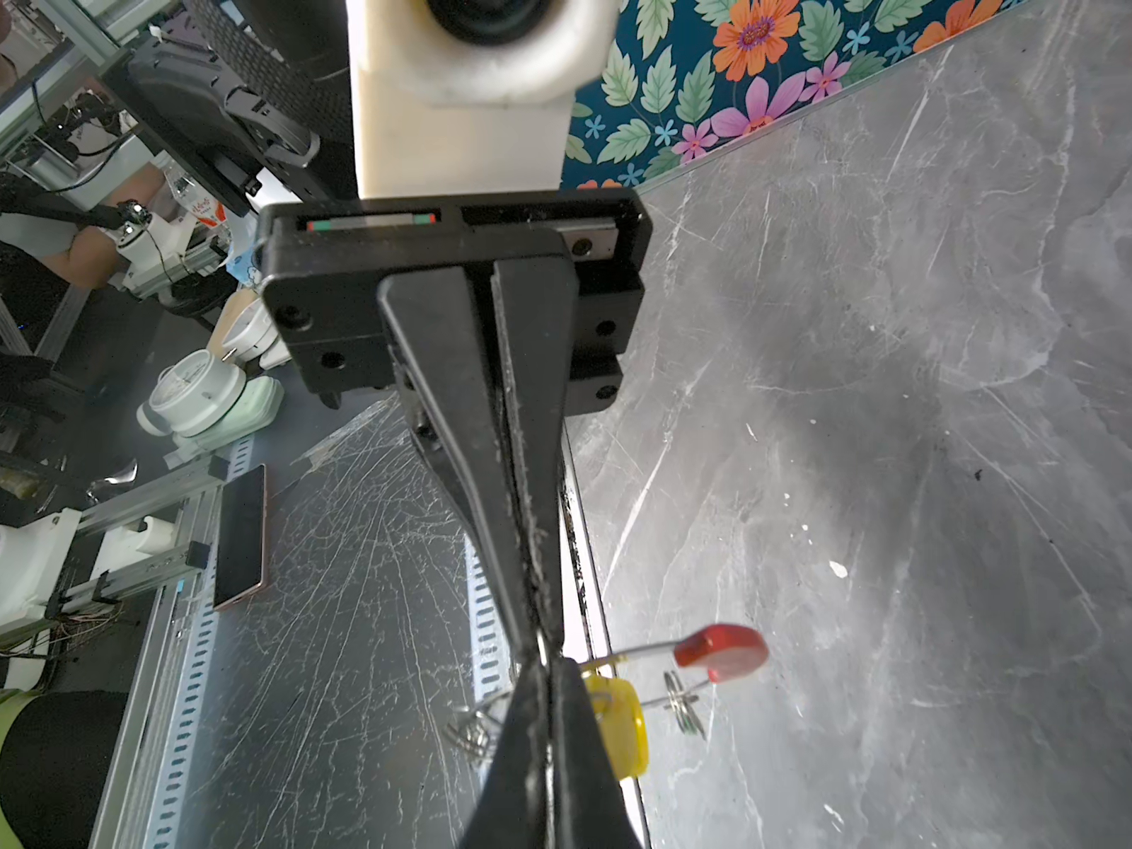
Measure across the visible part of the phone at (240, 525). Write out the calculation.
Actual span ≈ 16.1 cm
Edges: (240, 476), (240, 600)
Span in pixels = 600 - 476 = 124 px
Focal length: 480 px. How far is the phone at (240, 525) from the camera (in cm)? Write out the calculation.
Distance = focal length * actual span / span in pixels = 480 * 16.1 / 124 = 62.3 cm
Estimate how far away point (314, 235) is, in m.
0.109
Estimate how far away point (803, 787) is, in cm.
32.0
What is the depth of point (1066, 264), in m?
0.403
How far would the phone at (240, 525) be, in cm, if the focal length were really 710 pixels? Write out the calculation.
Distance = focal length * actual span / span in pixels = 710 * 16.1 / 124 = 92.2 cm
